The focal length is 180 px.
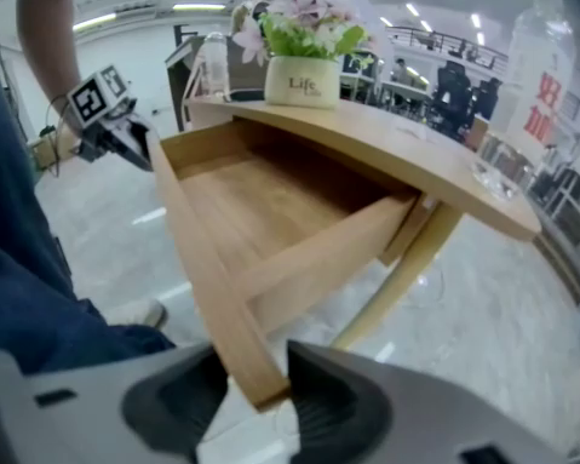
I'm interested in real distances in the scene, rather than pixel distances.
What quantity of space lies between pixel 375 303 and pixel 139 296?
67.1 cm

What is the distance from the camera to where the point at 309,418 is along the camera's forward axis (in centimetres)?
7.5

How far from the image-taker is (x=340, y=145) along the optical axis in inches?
6.66

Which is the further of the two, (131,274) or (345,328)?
(131,274)

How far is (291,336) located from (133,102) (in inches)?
25.06

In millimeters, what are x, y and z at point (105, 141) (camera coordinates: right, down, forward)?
(-284, -160, 190)

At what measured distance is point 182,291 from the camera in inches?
19.46

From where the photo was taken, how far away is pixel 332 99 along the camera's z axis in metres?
0.280

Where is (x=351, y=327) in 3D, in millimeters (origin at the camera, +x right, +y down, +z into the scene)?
(124, 179, 319)

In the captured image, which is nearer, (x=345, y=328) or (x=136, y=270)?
(x=345, y=328)

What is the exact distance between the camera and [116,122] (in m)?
0.192

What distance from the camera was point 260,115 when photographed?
234mm

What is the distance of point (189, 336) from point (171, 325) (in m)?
0.071

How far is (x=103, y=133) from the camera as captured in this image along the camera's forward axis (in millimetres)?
179

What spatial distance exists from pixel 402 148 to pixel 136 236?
0.935m

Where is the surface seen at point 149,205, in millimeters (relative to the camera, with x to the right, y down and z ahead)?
(-758, -168, 818)

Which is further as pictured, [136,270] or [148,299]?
[136,270]

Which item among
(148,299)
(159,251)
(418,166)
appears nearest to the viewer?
(418,166)

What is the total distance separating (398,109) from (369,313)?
3.504m

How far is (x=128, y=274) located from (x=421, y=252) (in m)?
0.831

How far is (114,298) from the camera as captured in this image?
16.92 inches

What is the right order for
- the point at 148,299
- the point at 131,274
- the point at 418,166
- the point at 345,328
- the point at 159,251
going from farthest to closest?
1. the point at 159,251
2. the point at 131,274
3. the point at 148,299
4. the point at 345,328
5. the point at 418,166

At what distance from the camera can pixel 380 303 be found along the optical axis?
264mm
